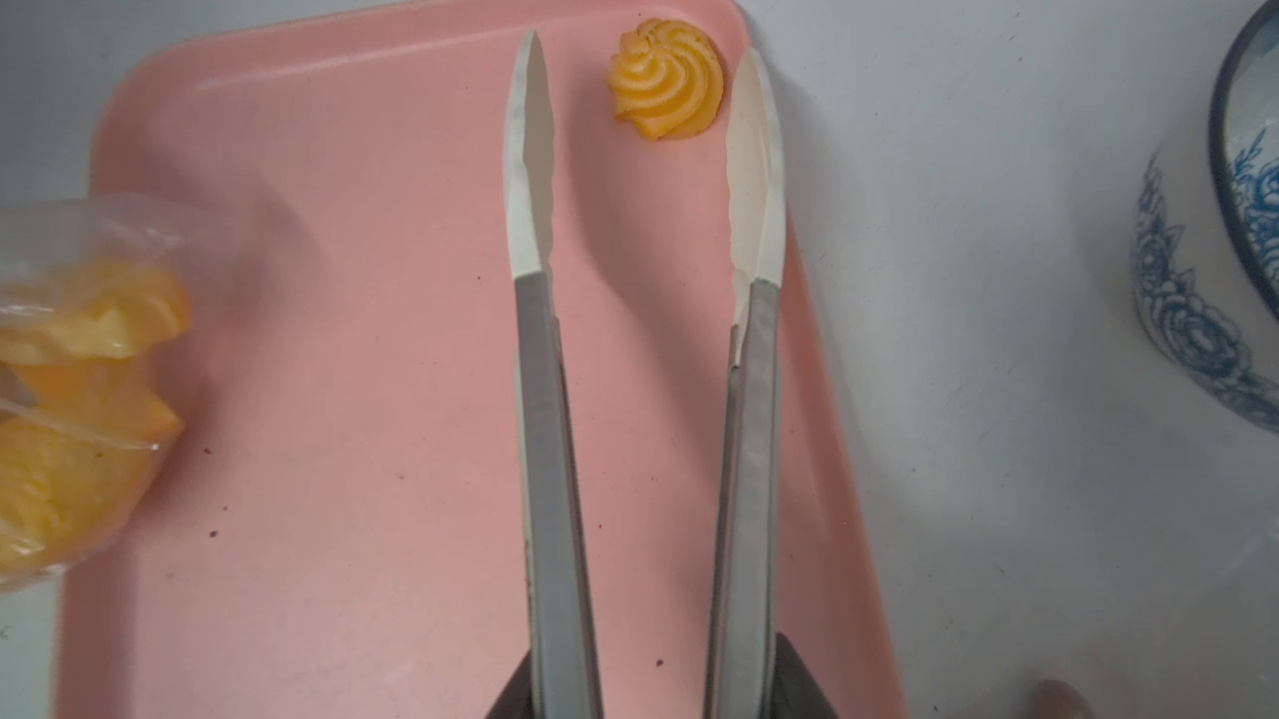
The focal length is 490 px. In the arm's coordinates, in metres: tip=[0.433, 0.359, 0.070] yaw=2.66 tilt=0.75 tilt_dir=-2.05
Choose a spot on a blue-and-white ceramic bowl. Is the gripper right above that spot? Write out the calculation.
Blue-and-white ceramic bowl: pixel (1186, 204)
Spot straight below the gripper: (628, 630)
Error right in the picture ≈ 0.132 m
Error up in the picture ≈ 0.097 m
Picture right, in the arm's axes = (cos(yaw), sin(yaw)) = (cos(2.66), sin(2.66)) = (-0.886, 0.463)
Picture up, in the arm's axes = (-sin(yaw), cos(yaw)) = (-0.463, -0.886)
Move = error right × picture right + error up × picture up = 0.132 × (-0.886, 0.463) + 0.097 × (-0.463, -0.886) = (-0.162, -0.025) m
Target = tip + move = (0.433, 0.359) + (-0.162, -0.025) = (0.271, 0.334) m
Length of the move = √((-0.162)² + (-0.025)²) = 0.164 m
Lined up (within 0.02 m)? 0.164 ≥ 0.02, so no
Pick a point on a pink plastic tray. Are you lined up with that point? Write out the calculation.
Pink plastic tray: pixel (296, 623)
Spot straight below the gripper: (628, 630)
Error right in the picture ≈ -0.095 m
Error up in the picture ≈ 0.000 m
Picture right, in the arm's axes = (cos(yaw), sin(yaw)) = (cos(2.66), sin(2.66)) = (-0.886, 0.463)
Picture up, in the arm's axes = (-sin(yaw), cos(yaw)) = (-0.463, -0.886)
Move = error right × picture right + error up × picture up = -0.095 × (-0.886, 0.463) + 0.000 × (-0.463, -0.886) = (0.084, -0.044) m
Target = tip + move = (0.433, 0.359) + (0.084, -0.044) = (0.517, 0.315) m
Length of the move = √(0.084² + (-0.044)²) = 0.095 m
Lined up (within 0.02 m)? 0.095 ≥ 0.02, so no
